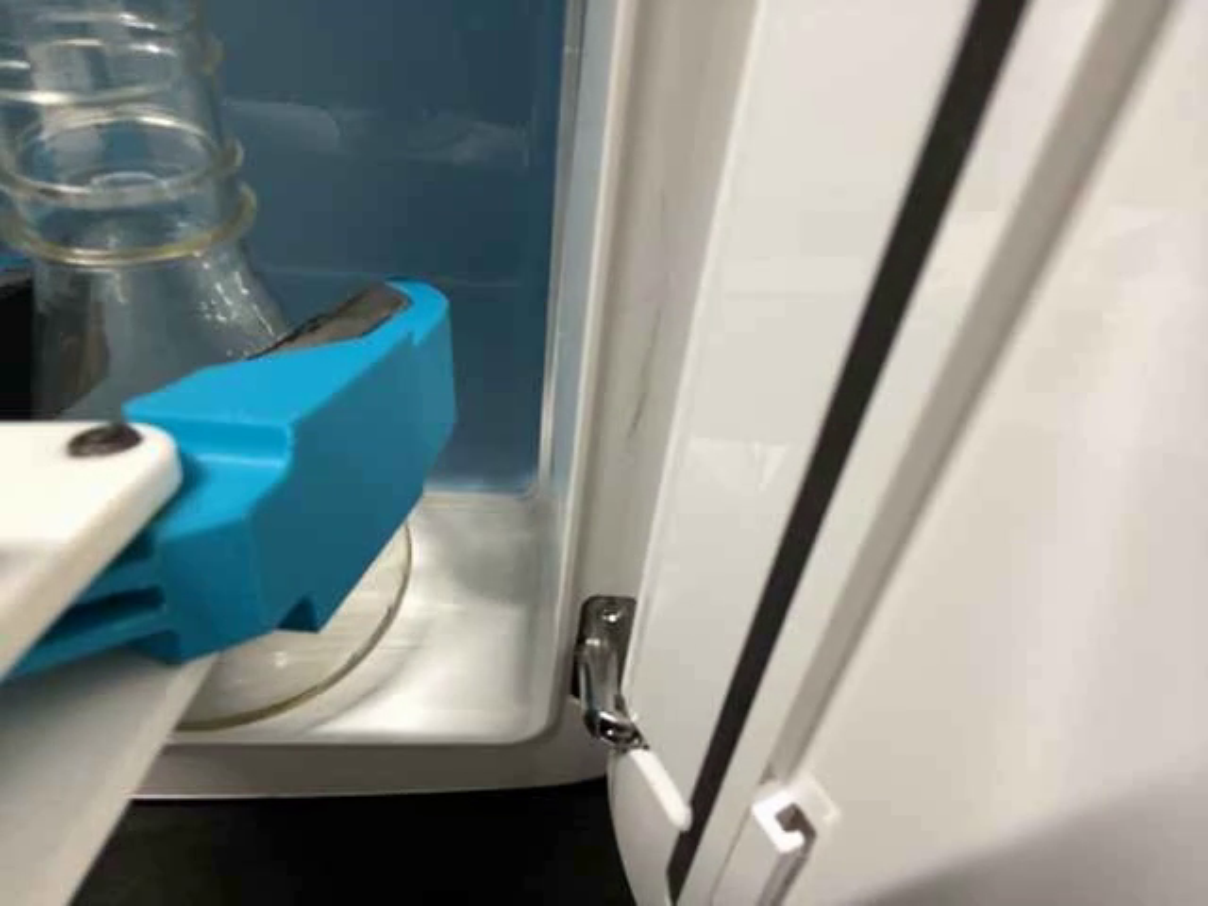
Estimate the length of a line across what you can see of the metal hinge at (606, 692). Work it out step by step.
Actual span ≈ 2.9 cm
Edge pixels: (600, 596), (610, 745)
Apparent span = sqrt((610 - 600)^2 + (745 - 596)^2) = 149 px
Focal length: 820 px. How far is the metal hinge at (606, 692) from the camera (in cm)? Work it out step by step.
Distance = focal length * actual span / apparent span = 820 * 2.9 / 149 = 16.0 cm
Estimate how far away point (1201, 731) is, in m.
0.068
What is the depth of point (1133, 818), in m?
0.075
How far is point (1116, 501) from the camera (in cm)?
6.9
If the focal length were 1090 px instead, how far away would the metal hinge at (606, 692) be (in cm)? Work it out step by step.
Distance = focal length * actual span / apparent span = 1090 * 2.9 / 149 = 21.2 cm
